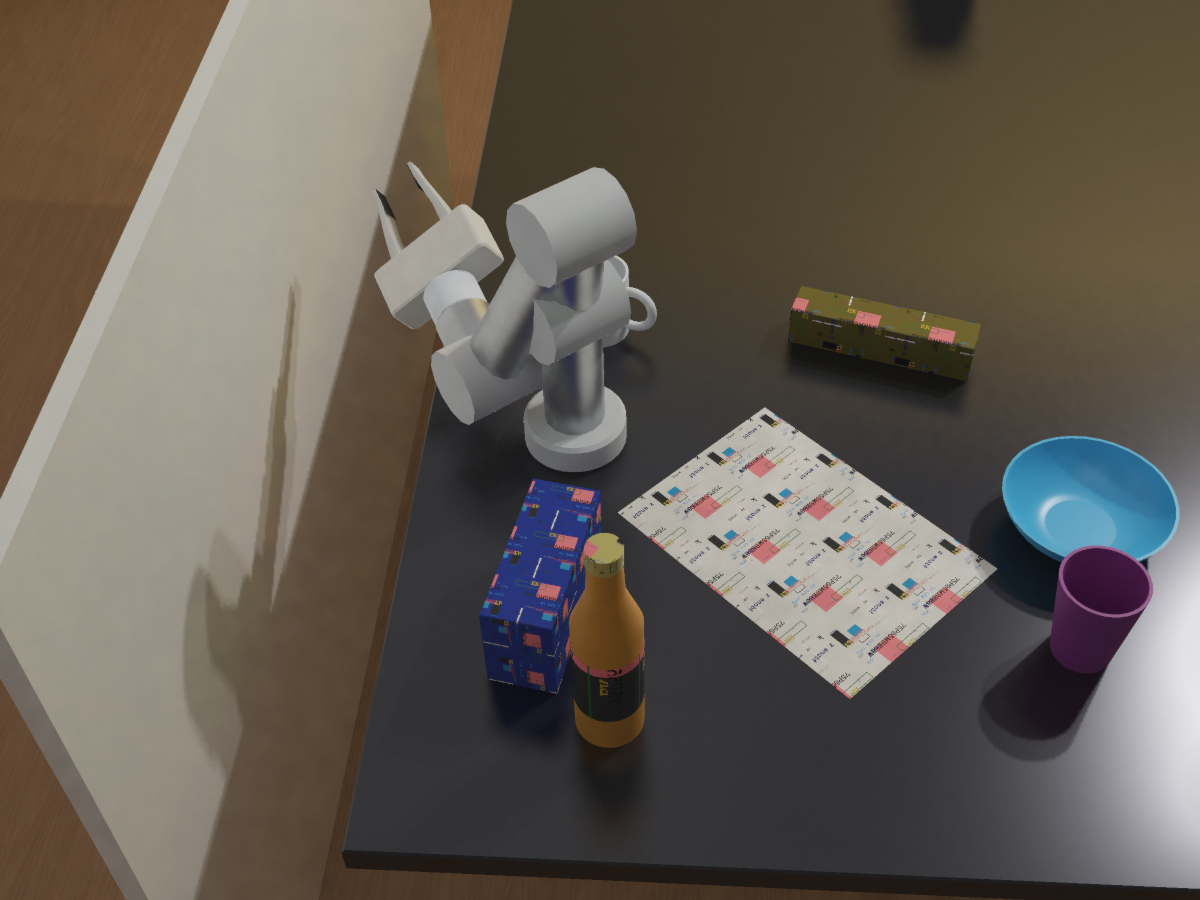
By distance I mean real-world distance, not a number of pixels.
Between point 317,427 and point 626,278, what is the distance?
18.11 inches

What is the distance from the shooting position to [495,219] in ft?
5.72

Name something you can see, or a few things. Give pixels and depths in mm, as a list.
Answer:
- bottle [607,649]: 1134 mm
- bowl [1089,498]: 1410 mm

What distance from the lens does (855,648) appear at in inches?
51.20

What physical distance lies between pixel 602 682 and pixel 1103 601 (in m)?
0.46

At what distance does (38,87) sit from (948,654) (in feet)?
8.48

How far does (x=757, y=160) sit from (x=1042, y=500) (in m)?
0.62

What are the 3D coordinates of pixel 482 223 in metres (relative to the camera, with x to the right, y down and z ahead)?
(-0.122, -0.236, 1.508)

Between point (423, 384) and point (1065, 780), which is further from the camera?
point (423, 384)

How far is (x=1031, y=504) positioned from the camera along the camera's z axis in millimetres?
1401

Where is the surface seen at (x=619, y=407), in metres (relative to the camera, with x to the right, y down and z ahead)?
(0.020, -0.043, 1.468)

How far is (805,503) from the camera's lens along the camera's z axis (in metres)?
1.42

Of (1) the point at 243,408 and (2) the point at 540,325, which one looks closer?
(2) the point at 540,325

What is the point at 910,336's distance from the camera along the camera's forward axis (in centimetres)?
151.6

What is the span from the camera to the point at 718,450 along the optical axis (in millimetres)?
1472

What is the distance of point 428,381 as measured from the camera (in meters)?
2.48

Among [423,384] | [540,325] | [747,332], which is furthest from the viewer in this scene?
[423,384]

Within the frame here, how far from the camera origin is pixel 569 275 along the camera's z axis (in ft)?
4.15
